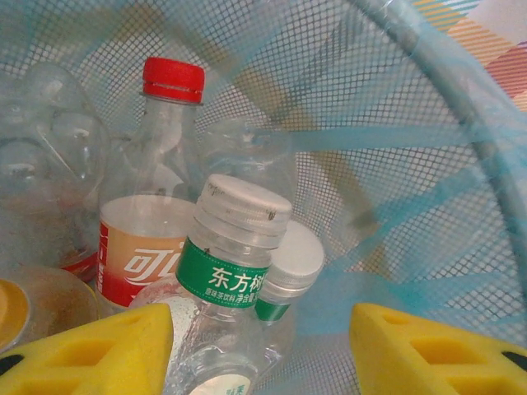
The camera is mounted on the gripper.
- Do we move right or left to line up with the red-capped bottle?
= left
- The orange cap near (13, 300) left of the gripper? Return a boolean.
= true
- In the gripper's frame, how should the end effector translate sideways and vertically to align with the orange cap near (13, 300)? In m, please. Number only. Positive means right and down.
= -0.101, 0.022
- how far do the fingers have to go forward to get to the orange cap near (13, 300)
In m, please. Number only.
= 0.031
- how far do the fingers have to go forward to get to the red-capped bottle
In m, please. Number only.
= 0.080
